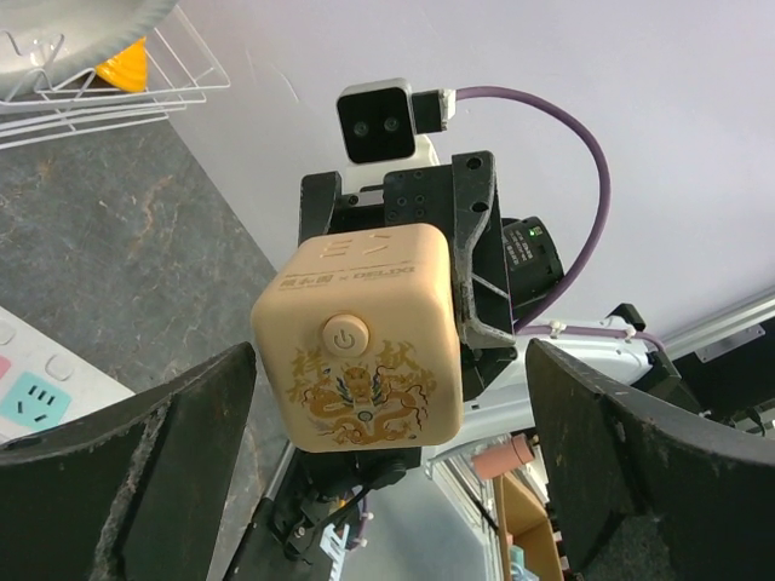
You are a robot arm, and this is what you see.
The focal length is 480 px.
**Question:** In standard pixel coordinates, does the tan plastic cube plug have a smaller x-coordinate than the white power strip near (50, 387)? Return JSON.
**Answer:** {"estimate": "no"}

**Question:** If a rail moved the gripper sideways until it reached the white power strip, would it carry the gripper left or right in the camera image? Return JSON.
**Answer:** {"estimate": "left"}

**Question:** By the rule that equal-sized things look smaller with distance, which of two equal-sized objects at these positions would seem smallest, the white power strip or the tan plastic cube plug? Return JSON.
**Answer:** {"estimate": "the white power strip"}

